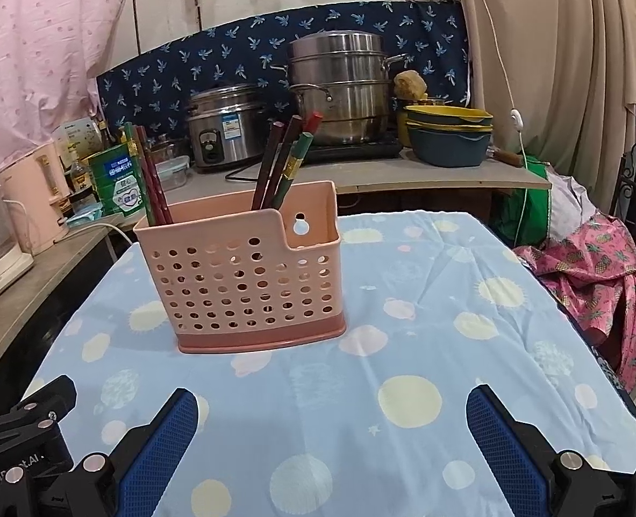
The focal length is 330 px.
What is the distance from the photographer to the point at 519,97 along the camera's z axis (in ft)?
3.08

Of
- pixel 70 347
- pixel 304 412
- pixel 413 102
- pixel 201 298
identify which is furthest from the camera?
pixel 413 102

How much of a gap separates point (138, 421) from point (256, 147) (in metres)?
0.89

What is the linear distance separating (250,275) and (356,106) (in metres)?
0.69

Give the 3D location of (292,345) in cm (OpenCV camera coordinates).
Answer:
(-2.6, 8.6, 32.5)

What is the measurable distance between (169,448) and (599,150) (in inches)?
55.10

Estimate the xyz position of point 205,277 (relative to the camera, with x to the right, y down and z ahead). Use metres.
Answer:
(-0.101, 0.016, 0.289)

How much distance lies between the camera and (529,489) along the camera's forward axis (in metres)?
0.05

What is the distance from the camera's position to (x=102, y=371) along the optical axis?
0.31 m

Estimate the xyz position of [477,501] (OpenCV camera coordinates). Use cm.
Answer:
(11.1, 16.5, 16.5)

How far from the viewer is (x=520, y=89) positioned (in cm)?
92.0

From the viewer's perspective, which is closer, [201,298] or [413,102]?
[201,298]

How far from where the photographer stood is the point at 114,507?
0.155ft

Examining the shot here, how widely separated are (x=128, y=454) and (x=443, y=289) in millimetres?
379

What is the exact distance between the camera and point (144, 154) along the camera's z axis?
296 millimetres

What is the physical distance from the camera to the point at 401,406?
0.25 metres

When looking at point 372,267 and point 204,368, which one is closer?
point 204,368

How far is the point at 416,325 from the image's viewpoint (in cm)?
33.2

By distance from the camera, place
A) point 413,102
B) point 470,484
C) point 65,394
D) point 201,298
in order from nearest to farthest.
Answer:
point 65,394
point 470,484
point 201,298
point 413,102

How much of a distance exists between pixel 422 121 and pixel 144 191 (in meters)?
0.68

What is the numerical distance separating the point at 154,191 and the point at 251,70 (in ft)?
3.24

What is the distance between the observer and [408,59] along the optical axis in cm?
101.8

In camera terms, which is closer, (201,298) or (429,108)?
(201,298)
